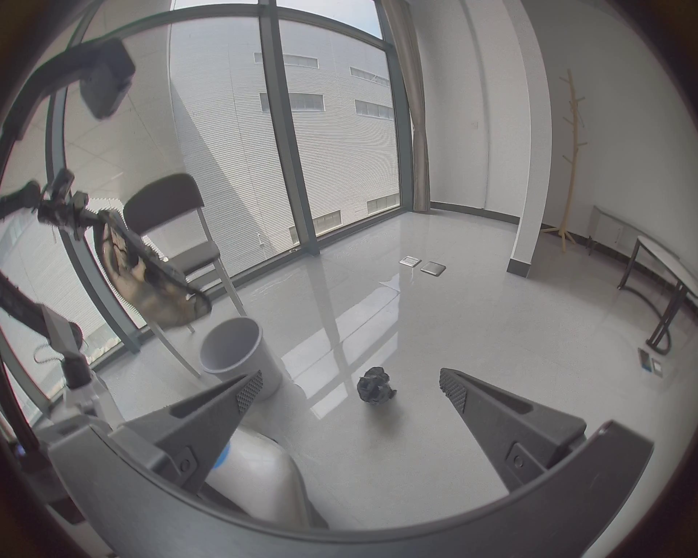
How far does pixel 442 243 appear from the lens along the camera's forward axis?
140.1 centimetres

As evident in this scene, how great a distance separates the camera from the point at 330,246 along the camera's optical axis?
5.284 feet

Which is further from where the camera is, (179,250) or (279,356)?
(179,250)

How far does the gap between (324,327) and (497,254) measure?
1314 mm

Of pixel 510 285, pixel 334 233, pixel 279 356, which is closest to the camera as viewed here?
pixel 279 356

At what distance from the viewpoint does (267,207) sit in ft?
4.207

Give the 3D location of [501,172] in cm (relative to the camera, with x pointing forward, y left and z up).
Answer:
(150.4, -165.8, 115.4)

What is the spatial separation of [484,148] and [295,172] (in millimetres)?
1999

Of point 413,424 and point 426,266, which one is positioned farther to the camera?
point 426,266

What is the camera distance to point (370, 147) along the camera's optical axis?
5.569ft

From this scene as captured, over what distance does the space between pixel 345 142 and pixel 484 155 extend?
1519mm

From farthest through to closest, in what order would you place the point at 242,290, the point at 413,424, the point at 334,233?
the point at 334,233
the point at 242,290
the point at 413,424

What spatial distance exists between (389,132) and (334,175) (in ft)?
3.240

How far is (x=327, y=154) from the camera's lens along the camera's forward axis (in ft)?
4.678

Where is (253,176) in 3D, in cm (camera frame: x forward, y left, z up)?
(113.1, 66.0, 72.0)

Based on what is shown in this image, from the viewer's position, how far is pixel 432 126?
1.752m

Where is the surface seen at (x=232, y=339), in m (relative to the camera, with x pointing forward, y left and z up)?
(0.601, 0.423, -0.220)

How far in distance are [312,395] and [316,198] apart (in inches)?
56.85

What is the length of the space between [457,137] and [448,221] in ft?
3.359

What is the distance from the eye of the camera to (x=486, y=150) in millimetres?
1497

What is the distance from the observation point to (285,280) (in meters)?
1.231

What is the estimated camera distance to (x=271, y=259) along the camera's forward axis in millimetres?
1407

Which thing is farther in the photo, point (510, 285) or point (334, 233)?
point (334, 233)
